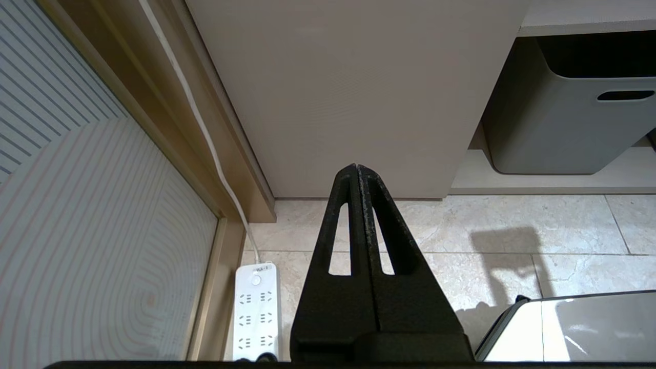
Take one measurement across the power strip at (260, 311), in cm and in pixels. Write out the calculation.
Physical size ≈ 9.6 cm
Edges: (234, 311), (280, 312)
Size in pixels = √((280 − 234)² + (312 − 311)²) = 46 px
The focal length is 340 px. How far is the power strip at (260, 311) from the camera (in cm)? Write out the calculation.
Distance = focal length × physical size / size in pixels = 340 × 9.6 / 46 = 71.0 cm
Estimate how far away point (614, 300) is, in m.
0.43
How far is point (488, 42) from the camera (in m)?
0.43
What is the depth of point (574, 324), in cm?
41.8
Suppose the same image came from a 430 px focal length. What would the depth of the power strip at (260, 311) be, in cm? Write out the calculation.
Distance = focal length × physical size / size in pixels = 430 × 9.6 / 46 = 89.7 cm
